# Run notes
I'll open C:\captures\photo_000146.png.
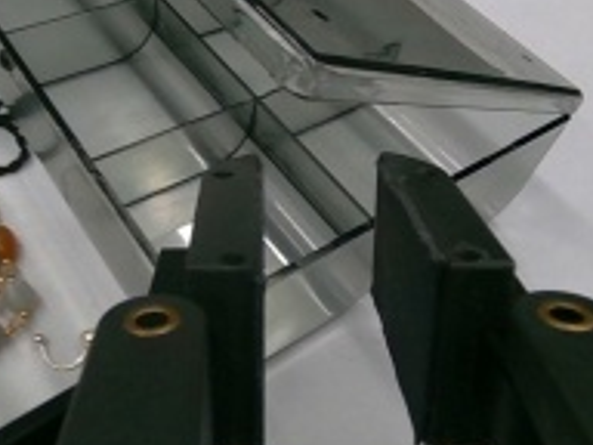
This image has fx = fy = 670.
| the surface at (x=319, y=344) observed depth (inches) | 7.1 |
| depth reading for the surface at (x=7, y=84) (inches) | 7.2 |
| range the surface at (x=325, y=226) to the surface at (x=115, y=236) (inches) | 2.7 |
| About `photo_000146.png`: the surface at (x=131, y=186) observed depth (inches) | 7.8 |
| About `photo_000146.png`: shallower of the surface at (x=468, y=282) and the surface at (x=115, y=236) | surface at (x=468, y=282) |
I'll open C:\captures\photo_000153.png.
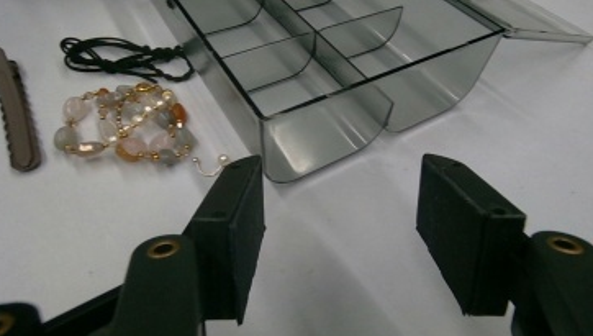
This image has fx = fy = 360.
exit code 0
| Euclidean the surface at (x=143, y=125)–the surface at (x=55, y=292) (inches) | 3.1 |
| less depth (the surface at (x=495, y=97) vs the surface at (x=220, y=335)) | surface at (x=220, y=335) |
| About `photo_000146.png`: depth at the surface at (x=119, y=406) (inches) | 2.3 |
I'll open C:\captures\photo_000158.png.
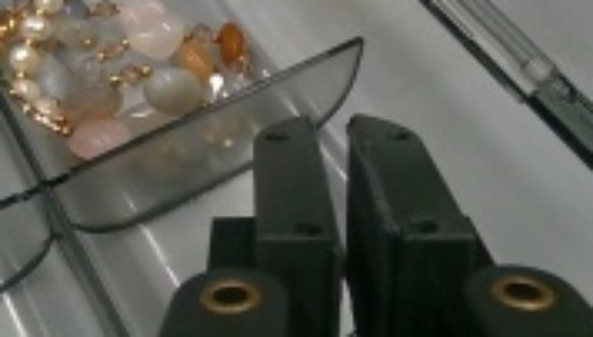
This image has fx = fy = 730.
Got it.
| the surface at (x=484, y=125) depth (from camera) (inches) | 6.0 |
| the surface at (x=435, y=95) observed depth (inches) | 6.1 |
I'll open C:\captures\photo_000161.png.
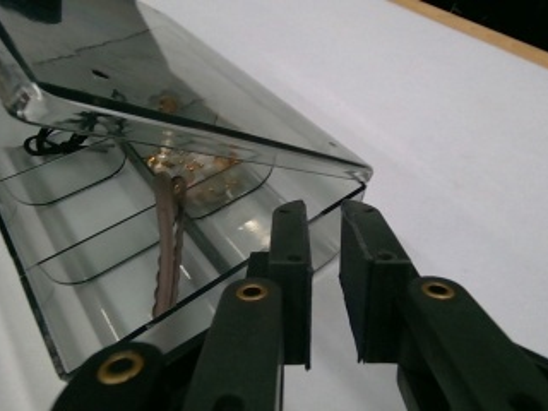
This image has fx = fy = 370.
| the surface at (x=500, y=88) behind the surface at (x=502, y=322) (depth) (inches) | 4.8 |
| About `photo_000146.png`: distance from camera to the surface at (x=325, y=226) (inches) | 7.9 |
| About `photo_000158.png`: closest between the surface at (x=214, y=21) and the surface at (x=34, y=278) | surface at (x=34, y=278) |
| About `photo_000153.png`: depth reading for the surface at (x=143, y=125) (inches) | 6.8 |
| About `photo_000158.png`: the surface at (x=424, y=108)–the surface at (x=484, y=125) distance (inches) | 0.5 |
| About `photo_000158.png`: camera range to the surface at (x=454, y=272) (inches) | 2.9 |
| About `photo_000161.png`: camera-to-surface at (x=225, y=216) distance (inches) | 7.8 |
